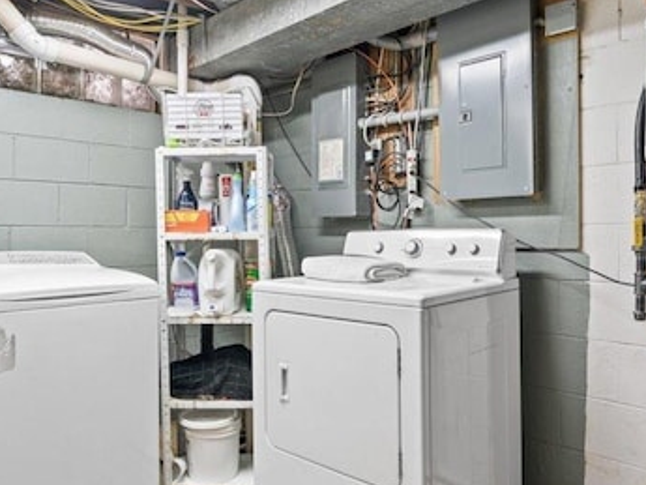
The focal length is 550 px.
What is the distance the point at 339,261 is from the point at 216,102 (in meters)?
1.12

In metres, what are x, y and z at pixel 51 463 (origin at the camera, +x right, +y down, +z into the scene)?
(-0.97, 0.79, 1.94)

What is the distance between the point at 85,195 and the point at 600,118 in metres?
2.45

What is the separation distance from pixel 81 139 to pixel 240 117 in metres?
0.89

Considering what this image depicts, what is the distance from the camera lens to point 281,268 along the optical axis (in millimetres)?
3180

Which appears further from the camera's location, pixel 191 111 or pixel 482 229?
pixel 191 111

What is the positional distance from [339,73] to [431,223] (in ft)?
3.12

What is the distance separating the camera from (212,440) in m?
2.54

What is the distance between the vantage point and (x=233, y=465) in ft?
8.48

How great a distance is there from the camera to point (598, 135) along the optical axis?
210 centimetres

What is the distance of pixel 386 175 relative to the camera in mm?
2772

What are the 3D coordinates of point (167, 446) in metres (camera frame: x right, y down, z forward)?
(-0.72, 0.94, 2.51)

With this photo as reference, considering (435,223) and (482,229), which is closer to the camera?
(482,229)

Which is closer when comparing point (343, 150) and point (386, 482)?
point (386, 482)

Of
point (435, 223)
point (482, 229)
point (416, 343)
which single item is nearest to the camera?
point (416, 343)

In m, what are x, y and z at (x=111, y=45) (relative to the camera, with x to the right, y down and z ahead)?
(-1.10, -1.02, 2.79)

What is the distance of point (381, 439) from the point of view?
1.79 m

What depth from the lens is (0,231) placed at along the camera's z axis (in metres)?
2.58

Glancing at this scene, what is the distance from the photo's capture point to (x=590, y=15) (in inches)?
82.9

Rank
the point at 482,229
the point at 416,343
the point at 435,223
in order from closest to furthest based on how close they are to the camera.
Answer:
1. the point at 416,343
2. the point at 482,229
3. the point at 435,223

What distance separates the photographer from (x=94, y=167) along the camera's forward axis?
2.90 metres

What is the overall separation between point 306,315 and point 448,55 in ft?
4.33

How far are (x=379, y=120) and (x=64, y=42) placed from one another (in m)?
1.58
